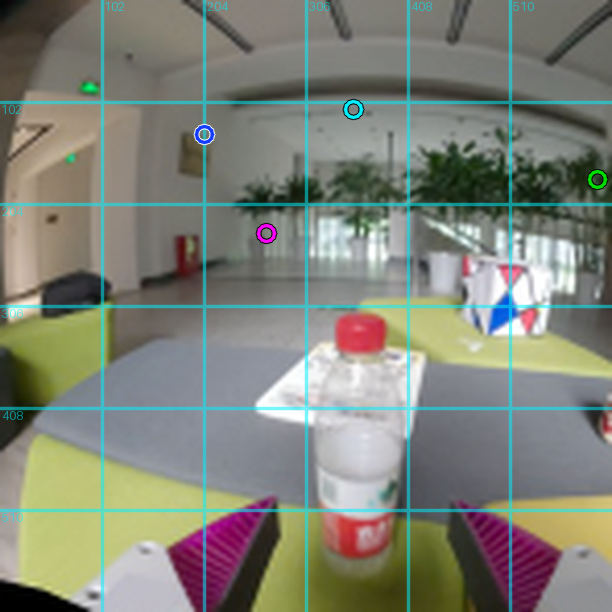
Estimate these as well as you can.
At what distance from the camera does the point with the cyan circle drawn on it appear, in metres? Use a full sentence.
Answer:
From the lens, the point with the cyan circle drawn on it is about 5.75 metres away.
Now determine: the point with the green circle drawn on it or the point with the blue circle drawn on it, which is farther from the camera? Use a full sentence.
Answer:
Of the point with the green circle drawn on it and the point with the blue circle drawn on it, the camera is farther from the point with the blue circle drawn on it.
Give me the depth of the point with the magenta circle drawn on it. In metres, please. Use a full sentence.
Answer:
The depth of the point with the magenta circle drawn on it is 6.96 metres.
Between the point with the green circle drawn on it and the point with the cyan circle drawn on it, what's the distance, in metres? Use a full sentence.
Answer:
A straight line from the point with the green circle drawn on it to the point with the cyan circle drawn on it would be 4.24 metres long.
